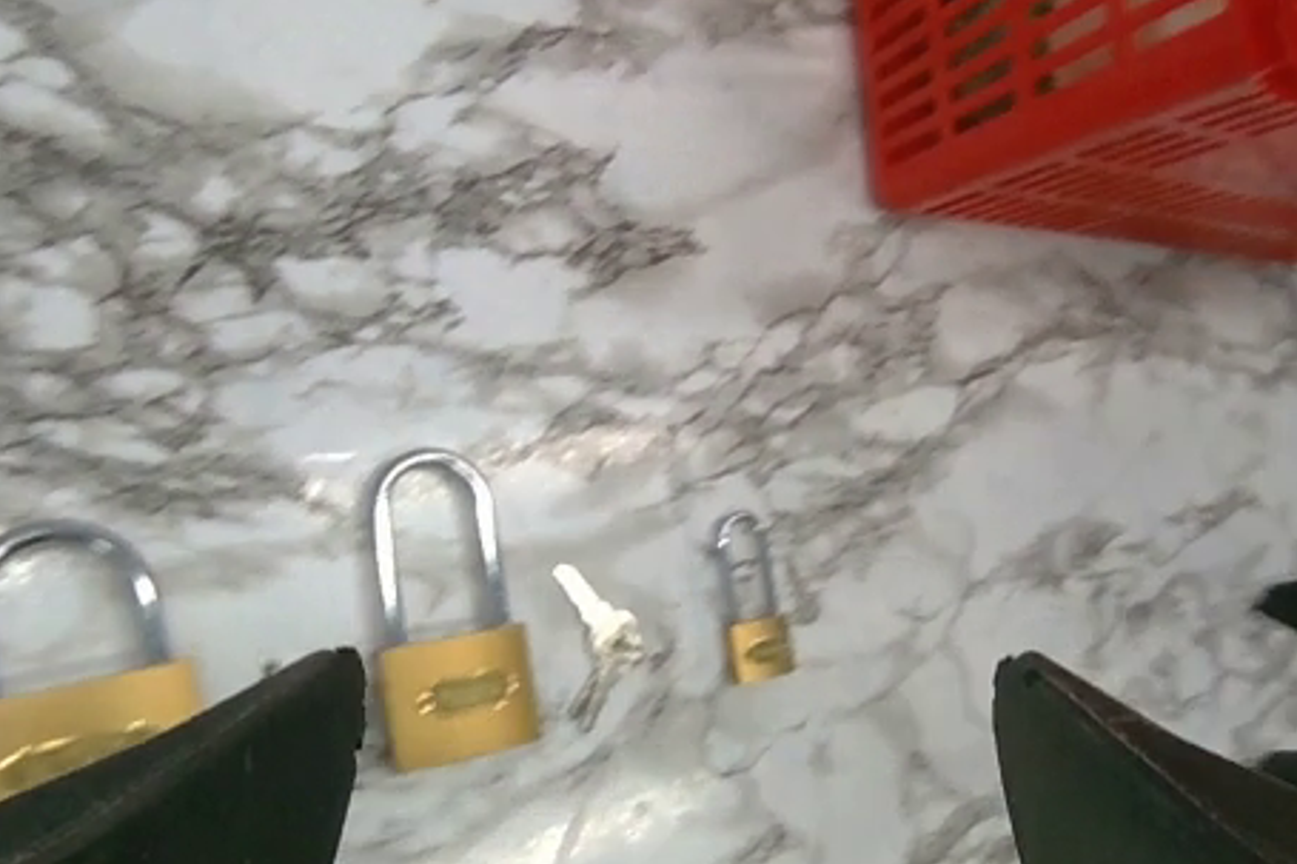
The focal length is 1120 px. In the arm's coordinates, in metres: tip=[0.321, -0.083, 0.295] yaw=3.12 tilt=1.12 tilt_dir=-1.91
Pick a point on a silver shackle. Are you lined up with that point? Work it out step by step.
Silver shackle: at (27, 537)
Spot straight below the gripper: (261, 687)
Gap right in the image ~ -0.073 m
Gap up in the image ~ 0.046 m
Image right, in the arm's axes = (cos(yaw), sin(yaw)) = (cos(3.12), sin(3.12)) = (-1.000, 0.022)
Image up, in the arm's axes = (-sin(yaw), cos(yaw)) = (-0.022, -1.000)
Move = gap right * image right + gap up * image up = -0.073 * (-1.000, 0.022) + 0.046 * (-0.022, -1.000) = (0.072, -0.048) m
New position = tip + move = (0.321, -0.083) + (0.072, -0.048) = (0.393, -0.131) m
Length of the move = sqrt(0.072**2 + (-0.048)**2) = 0.087 m
Lined up (within 0.02 m)? 0.087 >= 0.02, so no
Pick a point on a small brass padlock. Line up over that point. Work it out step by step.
Small brass padlock: at (762, 657)
Spot straight below the gripper: (261, 687)
Gap right in the image ~ 0.203 m
Gap up in the image ~ 0.014 m
Image right, in the arm's axes = (cos(yaw), sin(yaw)) = (cos(3.12), sin(3.12)) = (-1.000, 0.022)
Image up, in the arm's axes = (-sin(yaw), cos(yaw)) = (-0.022, -1.000)
Move = gap right * image right + gap up * image up = 0.203 * (-1.000, 0.022) + 0.014 * (-0.022, -1.000) = (-0.203, -0.010) m
New position = tip + move = (0.321, -0.083) + (-0.203, -0.010) = (0.118, -0.093) m
Length of the move = sqrt((-0.203)**2 + (-0.010)**2) = 0.203 m
Lined up to begin with (within 0.02 m)? 0.203 >= 0.02, so no
